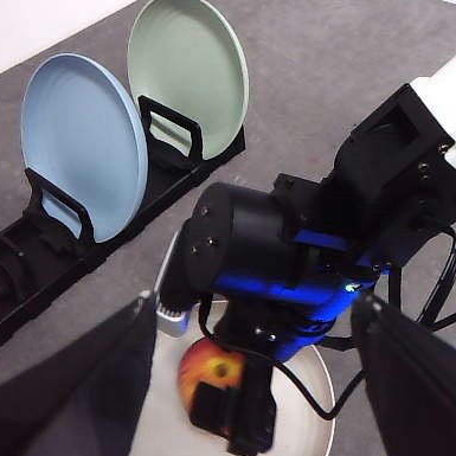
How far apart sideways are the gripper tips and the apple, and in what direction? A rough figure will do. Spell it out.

Four centimetres to the left

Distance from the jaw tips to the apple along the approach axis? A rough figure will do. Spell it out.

Twenty-seven centimetres

